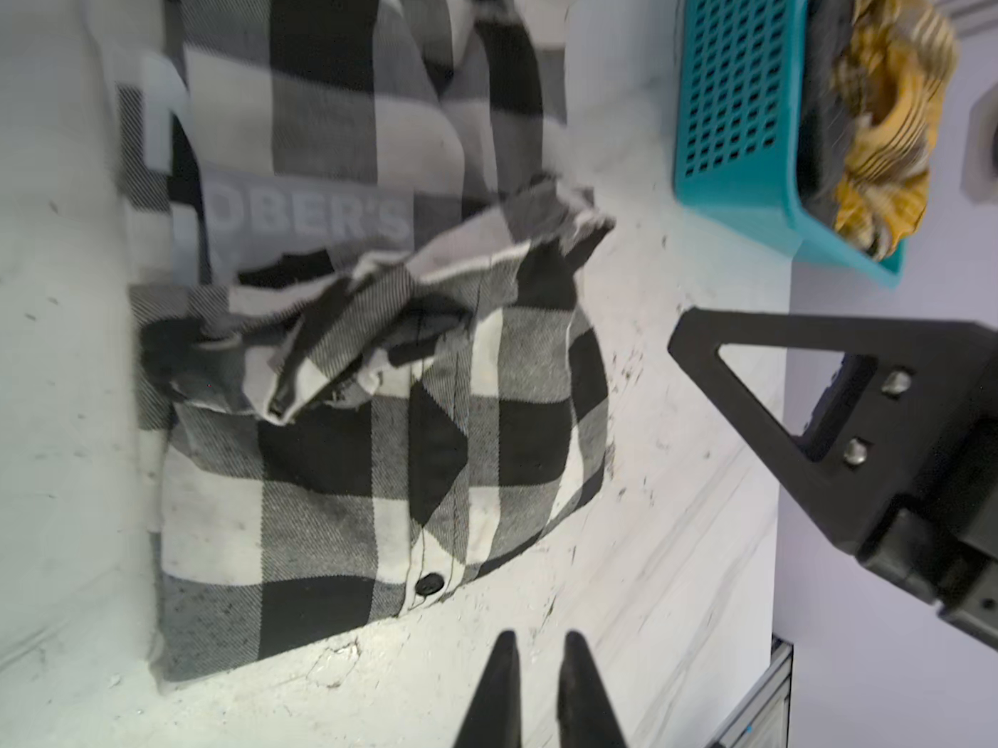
Question: Suppose a half-photo thumbnail must include the part of the teal basket at <746, 3>. Which half, left or right, should it show? Format: JSON
Answer: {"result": "right"}

Question: Swinging the camera right or left would put the teal basket at <746, 3> closer to the centre of view. Which is it? Format: JSON
Answer: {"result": "right"}

